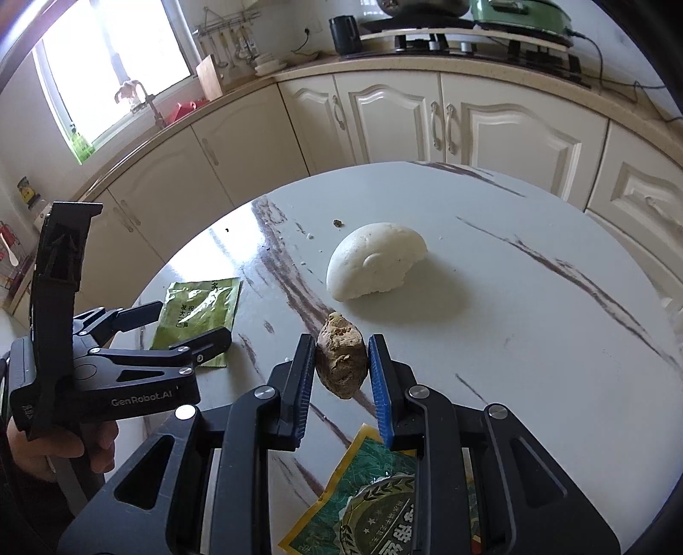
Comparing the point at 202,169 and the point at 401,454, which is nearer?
the point at 401,454

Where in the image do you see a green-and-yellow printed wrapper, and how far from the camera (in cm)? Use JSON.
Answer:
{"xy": [376, 491], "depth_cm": 9.9}

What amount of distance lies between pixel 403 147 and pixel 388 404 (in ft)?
2.739

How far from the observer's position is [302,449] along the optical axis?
12.6 cm

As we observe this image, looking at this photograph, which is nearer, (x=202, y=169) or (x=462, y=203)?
(x=462, y=203)

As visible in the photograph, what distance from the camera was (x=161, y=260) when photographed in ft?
3.446

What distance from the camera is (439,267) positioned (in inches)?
7.17

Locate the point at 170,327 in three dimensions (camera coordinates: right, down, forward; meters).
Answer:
(-0.147, 0.046, 0.196)

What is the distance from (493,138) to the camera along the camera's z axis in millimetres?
486

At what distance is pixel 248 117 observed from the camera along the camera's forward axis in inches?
38.60

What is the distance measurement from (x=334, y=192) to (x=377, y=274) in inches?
5.81

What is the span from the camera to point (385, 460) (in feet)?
0.361

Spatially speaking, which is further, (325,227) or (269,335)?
(325,227)

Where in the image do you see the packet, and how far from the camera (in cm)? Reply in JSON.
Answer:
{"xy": [197, 308], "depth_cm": 20.8}

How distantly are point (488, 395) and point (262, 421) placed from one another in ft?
0.398

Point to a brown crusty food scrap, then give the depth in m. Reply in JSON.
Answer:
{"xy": [342, 363], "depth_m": 0.108}

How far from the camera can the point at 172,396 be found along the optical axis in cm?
10.5

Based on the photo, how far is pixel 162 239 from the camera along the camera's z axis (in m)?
1.010

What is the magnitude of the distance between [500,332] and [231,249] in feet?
0.811

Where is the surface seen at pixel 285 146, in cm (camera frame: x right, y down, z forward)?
(-25.7, -63.8, 118.8)

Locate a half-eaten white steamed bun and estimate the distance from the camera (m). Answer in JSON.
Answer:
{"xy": [376, 261], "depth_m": 0.157}
